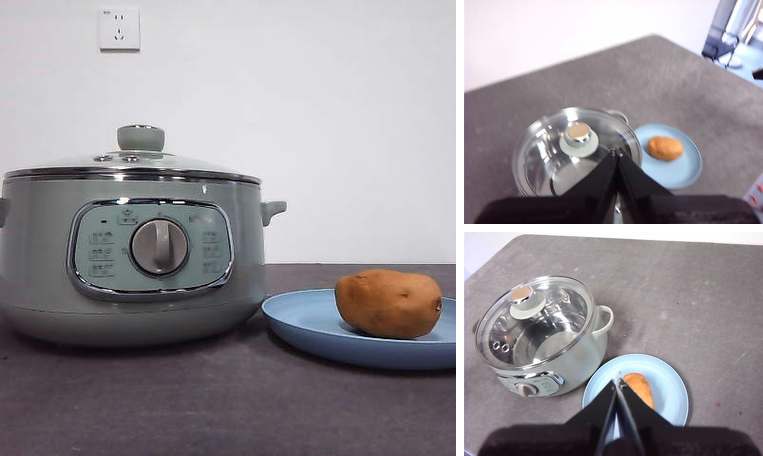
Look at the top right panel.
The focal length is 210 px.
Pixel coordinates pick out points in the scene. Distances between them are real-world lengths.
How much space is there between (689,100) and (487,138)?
2.158 ft

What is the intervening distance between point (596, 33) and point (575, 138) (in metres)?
0.701

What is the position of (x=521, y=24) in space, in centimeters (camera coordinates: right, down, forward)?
(-32.0, -29.5, 71.4)

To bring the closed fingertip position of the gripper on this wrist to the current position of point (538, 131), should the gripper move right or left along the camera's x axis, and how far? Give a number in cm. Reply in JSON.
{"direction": "left", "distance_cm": 16.2}

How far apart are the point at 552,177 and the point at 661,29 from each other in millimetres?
1080

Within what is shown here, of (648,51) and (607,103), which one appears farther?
(648,51)

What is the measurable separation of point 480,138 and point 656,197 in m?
0.664

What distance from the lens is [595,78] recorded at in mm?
823

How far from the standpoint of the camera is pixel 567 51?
900mm

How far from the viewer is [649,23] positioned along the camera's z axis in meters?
1.136

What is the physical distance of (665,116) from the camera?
70.0 centimetres

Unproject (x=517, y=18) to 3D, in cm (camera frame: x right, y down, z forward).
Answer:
(-32.4, -30.8, 69.4)

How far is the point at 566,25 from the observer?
0.824 m

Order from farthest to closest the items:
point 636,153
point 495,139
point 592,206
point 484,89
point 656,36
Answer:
1. point 656,36
2. point 484,89
3. point 495,139
4. point 636,153
5. point 592,206

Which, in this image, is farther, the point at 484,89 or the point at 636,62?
the point at 636,62

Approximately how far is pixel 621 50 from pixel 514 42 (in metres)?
0.473

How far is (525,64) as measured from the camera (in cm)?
80.9

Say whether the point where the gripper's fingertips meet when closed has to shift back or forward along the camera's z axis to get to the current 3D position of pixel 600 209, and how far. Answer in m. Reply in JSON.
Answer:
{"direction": "back", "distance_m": 0.056}

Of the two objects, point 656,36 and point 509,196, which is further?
point 656,36

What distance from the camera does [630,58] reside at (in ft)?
3.169

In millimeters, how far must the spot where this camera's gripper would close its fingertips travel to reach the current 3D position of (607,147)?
346

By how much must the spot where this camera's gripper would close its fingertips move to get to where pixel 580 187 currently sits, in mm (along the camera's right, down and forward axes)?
(-14, 3, -48)

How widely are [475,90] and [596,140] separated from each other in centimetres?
57.4

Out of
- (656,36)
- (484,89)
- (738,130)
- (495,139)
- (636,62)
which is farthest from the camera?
(656,36)

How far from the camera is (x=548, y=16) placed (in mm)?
757

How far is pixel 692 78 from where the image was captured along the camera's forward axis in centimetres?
88.5

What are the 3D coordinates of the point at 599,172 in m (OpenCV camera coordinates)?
(-0.008, 0.028, 0.098)
